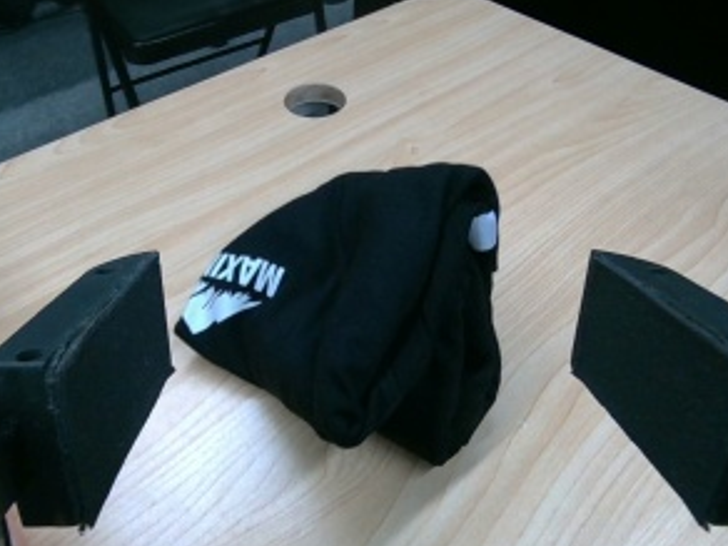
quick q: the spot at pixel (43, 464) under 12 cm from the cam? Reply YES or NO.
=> YES.
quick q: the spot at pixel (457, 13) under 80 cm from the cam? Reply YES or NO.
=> YES.
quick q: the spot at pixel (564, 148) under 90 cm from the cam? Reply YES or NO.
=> YES.
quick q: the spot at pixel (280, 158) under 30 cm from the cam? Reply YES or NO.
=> NO.
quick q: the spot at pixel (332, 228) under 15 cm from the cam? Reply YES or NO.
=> NO.
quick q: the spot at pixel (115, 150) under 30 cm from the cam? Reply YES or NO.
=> NO.
